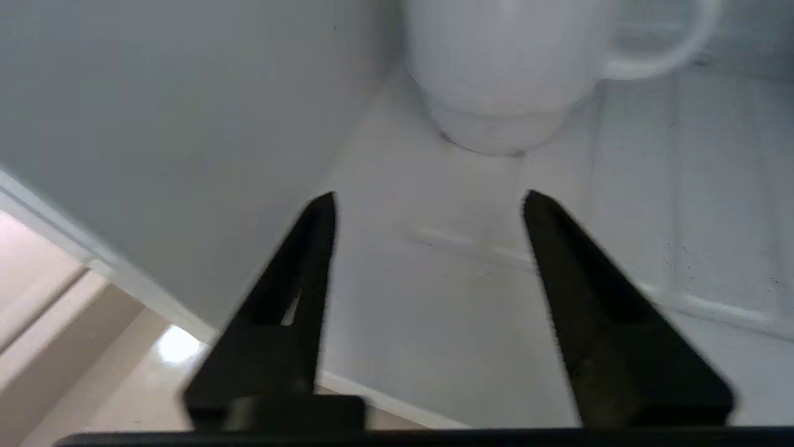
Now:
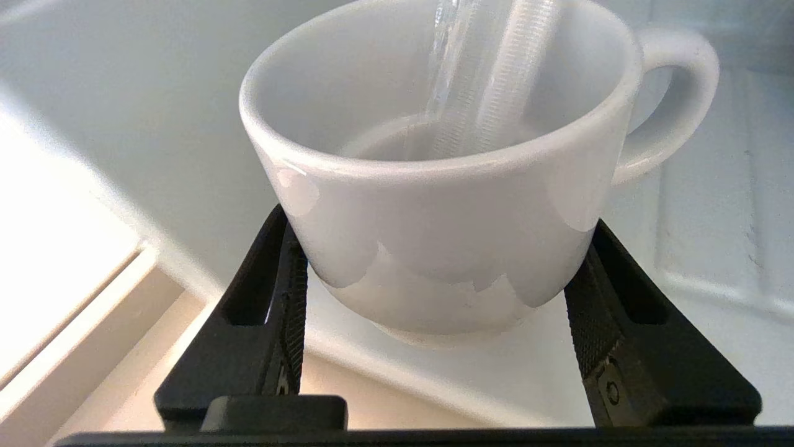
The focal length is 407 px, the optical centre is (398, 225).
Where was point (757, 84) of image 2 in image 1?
[759, 92]
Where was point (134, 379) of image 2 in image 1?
[88, 409]
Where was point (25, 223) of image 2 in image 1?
out of view
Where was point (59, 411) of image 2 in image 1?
out of view
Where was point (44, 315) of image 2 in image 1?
out of view
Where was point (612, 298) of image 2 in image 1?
on the gripper
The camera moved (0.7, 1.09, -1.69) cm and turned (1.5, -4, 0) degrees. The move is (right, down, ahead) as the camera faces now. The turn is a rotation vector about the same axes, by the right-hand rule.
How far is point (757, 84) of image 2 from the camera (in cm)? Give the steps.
Same point in image 1: (759, 92)
Lens distortion: small
Without the rotation = (759, 92) rotated by (-1.5, 4, 0) degrees = (810, 95)
Parallax in x = 810 - 757 = 53 px
Pixels from centre = 810 - 398 = 412 px
Depth = (focal length * move right - pixels from centre * move ahead) / parallax = (407 * 0.7 - 412 * (-1.69)) / 53 = (284.9 - (-696.28)) / 53 = 981.18 / 53 = 18.5 cm
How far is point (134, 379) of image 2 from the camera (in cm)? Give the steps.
Same point in image 1: (88, 409)
Lens distortion: small
Without the rotation = (88, 409) rotated by (-1.5, 4, 0) degrees = (127, 413)
Parallax in y = 413 - 379 = 34 px
Pixels from centre = 413 - 225 = 188 px
Depth = (focal length * move down - pixels from centre * move ahead) / parallax = (407 * 1.09 - 188 * (-1.69)) / 34 = (443.63 - (-317.72)) / 34 = 761.35 / 34 = 22.4 cm
